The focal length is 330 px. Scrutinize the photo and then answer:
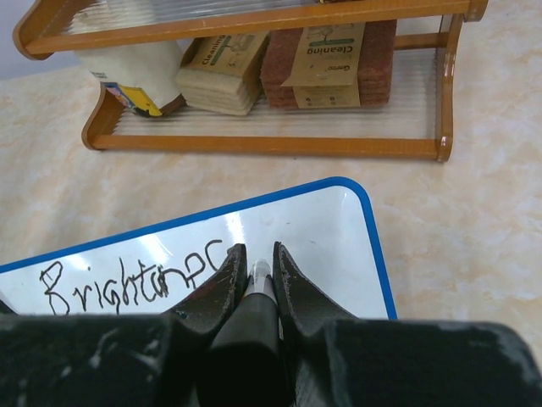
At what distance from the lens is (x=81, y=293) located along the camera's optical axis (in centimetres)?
24.8

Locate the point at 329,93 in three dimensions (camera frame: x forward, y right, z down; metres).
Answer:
(0.376, 0.067, -0.128)

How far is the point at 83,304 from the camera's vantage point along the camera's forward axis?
249 millimetres

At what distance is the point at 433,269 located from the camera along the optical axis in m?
0.314

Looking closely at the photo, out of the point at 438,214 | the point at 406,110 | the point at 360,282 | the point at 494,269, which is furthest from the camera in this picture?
the point at 406,110

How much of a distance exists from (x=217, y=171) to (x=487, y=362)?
1.361 ft

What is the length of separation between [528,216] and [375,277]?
8.11 inches

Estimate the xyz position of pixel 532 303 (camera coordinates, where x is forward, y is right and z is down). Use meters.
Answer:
(0.281, 0.224, 0.084)

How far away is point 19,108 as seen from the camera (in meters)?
0.634

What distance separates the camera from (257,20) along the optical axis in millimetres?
298

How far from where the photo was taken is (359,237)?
0.212 metres

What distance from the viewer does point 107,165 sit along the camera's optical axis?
1.624ft

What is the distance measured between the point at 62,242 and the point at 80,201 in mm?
63

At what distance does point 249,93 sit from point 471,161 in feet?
0.887

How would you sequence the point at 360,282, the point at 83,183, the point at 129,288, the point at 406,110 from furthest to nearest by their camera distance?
the point at 83,183, the point at 406,110, the point at 129,288, the point at 360,282

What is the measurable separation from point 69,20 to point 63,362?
51.4 cm

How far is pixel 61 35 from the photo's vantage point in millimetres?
383

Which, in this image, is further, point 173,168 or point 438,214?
point 173,168

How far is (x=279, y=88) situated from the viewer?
391mm

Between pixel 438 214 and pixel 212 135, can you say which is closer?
pixel 438 214

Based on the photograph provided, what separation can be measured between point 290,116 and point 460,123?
202 millimetres

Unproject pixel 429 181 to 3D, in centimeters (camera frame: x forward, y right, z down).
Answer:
(35.4, 17.0, -2.7)

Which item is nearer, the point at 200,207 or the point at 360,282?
the point at 360,282
